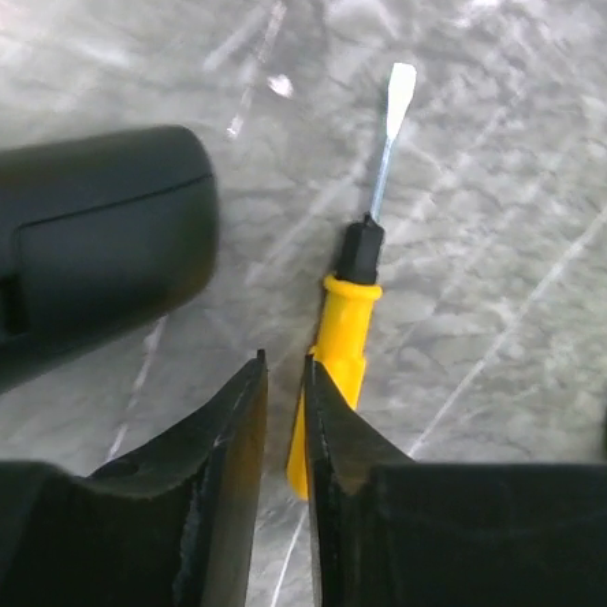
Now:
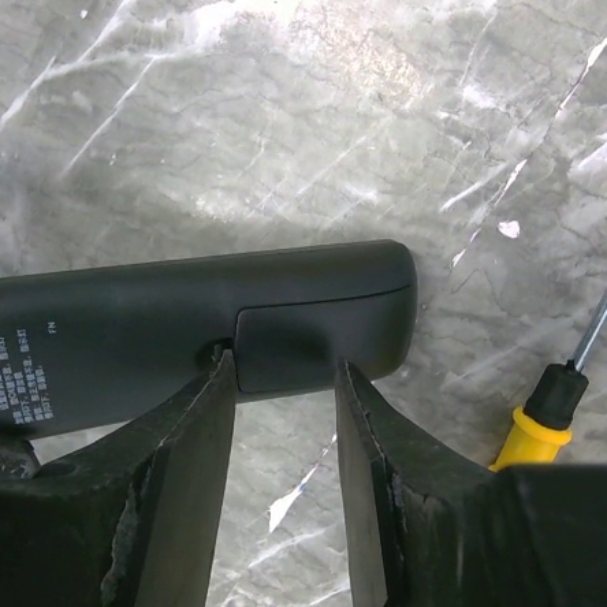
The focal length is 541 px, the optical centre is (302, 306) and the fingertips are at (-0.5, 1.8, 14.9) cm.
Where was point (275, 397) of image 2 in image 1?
[83, 350]
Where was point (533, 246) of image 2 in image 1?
[307, 103]
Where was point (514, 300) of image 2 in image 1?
[299, 165]
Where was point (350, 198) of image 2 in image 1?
[89, 63]
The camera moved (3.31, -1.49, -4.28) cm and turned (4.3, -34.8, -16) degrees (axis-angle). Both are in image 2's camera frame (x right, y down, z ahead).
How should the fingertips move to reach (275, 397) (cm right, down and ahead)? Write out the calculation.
Match in image 1: (83, 350)
Lens distortion: small
Without the rotation = (83, 350) rotated by (-4.3, 34.8, 16) degrees = (411, 375)
Shift in x = 411 - 275 = 136 px
Pixels from centre = 411 - 302 = 109 px
Depth = (focal length · move right - pixels from centre · move ahead) / shift = (541 · 3.31 - 109 · (-4.28)) / 136 = (1790.71 - (-466.52)) / 136 = 2257.23 / 136 = 16.6 cm
Right of the camera = (x - centre x) · depth / focal length = (275 - 302) · 16.6 / 541 = -0.8 cm
Down from the camera = (y - centre y) · depth / focal length = (397 - 306) · 16.6 / 541 = 2.8 cm
From the fingertips = (right, down, depth) - fingertips = (-0.8, 2.8, 16.6) - (-0.5, 1.8, 14.9) = (-0.3, 1.0, 1.7) cm
Would the fingertips close on that exact spot? no
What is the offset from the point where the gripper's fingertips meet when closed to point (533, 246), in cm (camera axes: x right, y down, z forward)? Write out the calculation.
Match in image 1: (307, 103)
Lens distortion: small
Without the rotation = (307, 103) rotated by (-4.3, 34.8, 16) degrees = (746, 168)
Shift in x = 746 - 533 = 213 px
Pixels from centre = 746 - 302 = 444 px
Depth = (focal length · move right - pixels from centre · move ahead) / shift = (541 · 3.31 - 444 · (-4.28)) / 213 = (1790.71 - (-1900.32)) / 213 = 3691.03 / 213 = 17.3 cm
Right of the camera = (x - centre x) · depth / focal length = (533 - 302) · 17.3 / 541 = 7.4 cm
Down from the camera = (y - centre y) · depth / focal length = (246 - 306) · 17.3 / 541 = -1.9 cm
From the fingertips = (right, down, depth) - fingertips = (7.4, -1.9, 17.3) - (-0.5, 1.8, 14.9) = (7.9, -3.7, 2.4) cm
Would the fingertips close on that exact spot? no
